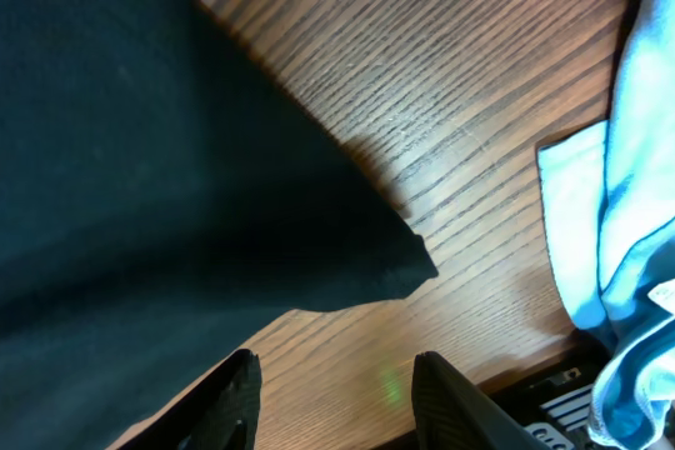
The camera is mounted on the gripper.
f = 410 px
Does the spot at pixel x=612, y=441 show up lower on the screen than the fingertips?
Yes.
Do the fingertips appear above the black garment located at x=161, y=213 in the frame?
No.
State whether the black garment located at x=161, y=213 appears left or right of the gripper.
Left, no doubt.
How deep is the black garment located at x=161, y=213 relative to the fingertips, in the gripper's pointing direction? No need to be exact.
Close to 6 cm.
